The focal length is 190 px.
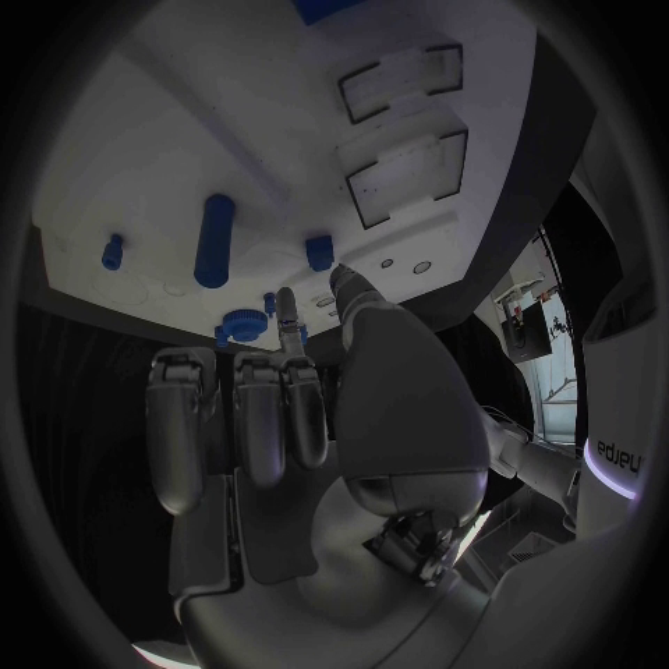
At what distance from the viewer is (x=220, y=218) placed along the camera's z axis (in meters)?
0.076

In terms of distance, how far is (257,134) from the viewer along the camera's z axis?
6.7 cm

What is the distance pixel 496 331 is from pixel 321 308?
1.593 m

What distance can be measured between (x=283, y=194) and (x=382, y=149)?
0.062 meters

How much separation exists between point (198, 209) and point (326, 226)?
90 mm

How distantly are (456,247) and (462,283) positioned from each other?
0.477 ft

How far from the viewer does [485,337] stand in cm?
105.5

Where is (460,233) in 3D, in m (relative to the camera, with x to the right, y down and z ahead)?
(0.135, -0.083, 0.156)

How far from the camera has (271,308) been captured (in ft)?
0.650

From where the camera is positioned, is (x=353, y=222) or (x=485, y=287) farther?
(x=485, y=287)

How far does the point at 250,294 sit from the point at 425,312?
1.194 ft

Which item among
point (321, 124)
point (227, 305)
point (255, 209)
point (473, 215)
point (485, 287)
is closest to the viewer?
point (321, 124)

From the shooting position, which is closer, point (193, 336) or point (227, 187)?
point (227, 187)

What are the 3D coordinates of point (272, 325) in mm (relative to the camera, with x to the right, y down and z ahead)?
(-88, -10, 277)

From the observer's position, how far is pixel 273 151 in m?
0.077

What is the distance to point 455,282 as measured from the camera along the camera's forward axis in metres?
0.273

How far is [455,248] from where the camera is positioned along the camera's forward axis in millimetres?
175

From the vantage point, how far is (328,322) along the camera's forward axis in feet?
1.057

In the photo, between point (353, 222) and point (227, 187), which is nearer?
point (227, 187)

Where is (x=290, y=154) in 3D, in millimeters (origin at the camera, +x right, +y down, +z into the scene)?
(-21, -77, 81)

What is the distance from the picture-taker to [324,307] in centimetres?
24.2

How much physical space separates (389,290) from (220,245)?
0.692 feet

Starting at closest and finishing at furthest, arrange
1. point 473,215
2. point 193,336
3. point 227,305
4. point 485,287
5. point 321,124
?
point 321,124 < point 473,215 < point 227,305 < point 193,336 < point 485,287
